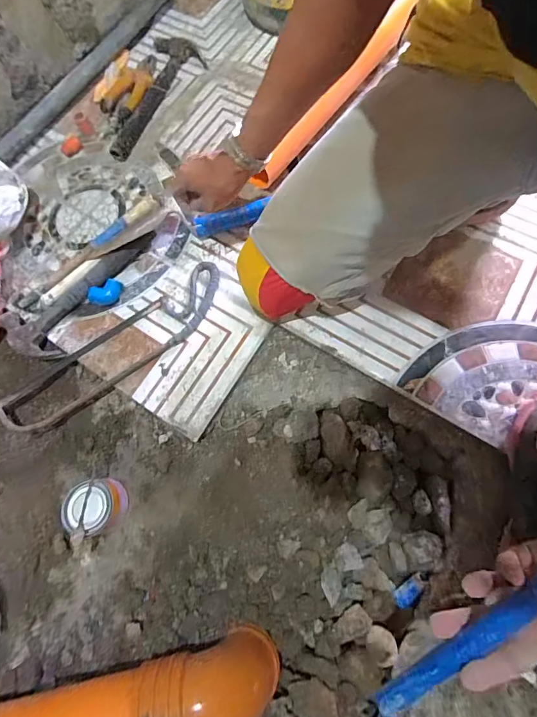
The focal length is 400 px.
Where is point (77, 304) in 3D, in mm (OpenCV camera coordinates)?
(-310, -91, 645)

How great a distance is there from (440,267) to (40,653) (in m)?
0.771

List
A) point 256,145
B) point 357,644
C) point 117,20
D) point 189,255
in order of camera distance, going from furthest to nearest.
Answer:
point 117,20 → point 189,255 → point 357,644 → point 256,145

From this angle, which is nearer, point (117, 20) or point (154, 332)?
point (154, 332)

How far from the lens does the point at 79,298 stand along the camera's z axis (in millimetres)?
642

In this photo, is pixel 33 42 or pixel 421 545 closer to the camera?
pixel 421 545

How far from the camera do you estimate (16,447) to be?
2.093 feet

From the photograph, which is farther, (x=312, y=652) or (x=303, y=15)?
(x=312, y=652)

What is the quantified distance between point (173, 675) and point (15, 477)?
0.353m

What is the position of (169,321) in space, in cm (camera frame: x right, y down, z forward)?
(-15.8, -6.2, 63.5)

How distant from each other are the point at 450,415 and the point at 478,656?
0.269 metres

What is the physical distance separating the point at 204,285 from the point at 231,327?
0.274ft

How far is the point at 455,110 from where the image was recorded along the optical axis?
1.164 ft

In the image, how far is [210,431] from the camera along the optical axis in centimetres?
60.2

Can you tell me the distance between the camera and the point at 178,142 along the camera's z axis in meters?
0.717

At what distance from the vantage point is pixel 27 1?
63.6 cm

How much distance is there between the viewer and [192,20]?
79.1 cm

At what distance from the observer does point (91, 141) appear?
0.729 metres

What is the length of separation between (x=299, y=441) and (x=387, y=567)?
0.195m

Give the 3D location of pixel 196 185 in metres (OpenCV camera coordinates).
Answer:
(-0.096, -0.231, 0.503)

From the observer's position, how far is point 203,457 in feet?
1.984

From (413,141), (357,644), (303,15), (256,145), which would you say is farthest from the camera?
(357,644)

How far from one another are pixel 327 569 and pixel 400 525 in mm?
114
